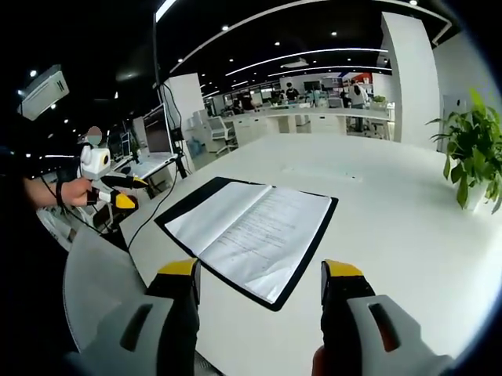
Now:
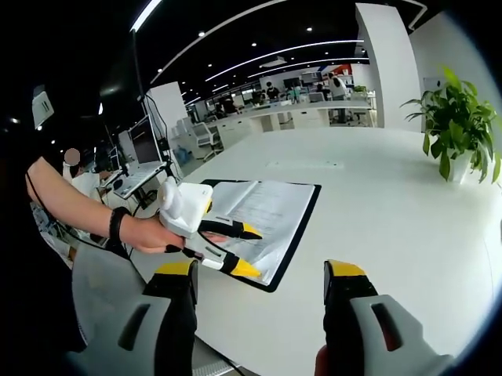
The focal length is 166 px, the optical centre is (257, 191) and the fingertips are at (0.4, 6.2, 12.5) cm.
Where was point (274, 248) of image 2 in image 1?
[283, 264]
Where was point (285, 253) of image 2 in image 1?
[294, 270]
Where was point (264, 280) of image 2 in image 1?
[269, 297]
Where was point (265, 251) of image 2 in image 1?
[273, 266]
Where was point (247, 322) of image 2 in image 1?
[247, 338]
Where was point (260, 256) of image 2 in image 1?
[267, 271]
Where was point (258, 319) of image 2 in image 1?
[259, 336]
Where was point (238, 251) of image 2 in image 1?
[244, 262]
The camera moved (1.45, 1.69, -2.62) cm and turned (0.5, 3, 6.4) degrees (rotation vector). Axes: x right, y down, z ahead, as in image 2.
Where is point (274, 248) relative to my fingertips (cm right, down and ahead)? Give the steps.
In image 1: (283, 264)
Lens distortion: too large to triangulate
Depth by eye ≈ 28.9 cm
Right of the camera ≈ 3.0 cm
Down from the camera ≈ 10.4 cm
Offset = (right, down, depth) − fingertips = (3.0, 10.4, 28.9) − (0.4, 6.2, 12.5) = (2.6, 4.2, 16.4) cm
Would the fingertips close on that exact spot? no
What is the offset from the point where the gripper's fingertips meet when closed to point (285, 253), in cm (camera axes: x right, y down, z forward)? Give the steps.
In image 1: (294, 270)
Lens distortion: too large to triangulate
Depth by eye ≈ 28.2 cm
Right of the camera ≈ 5.0 cm
Down from the camera ≈ 11.2 cm
Offset = (right, down, depth) − fingertips = (5.0, 11.2, 28.2) − (0.4, 6.2, 12.5) = (4.6, 5.0, 15.7) cm
Would the fingertips close on that exact spot? no
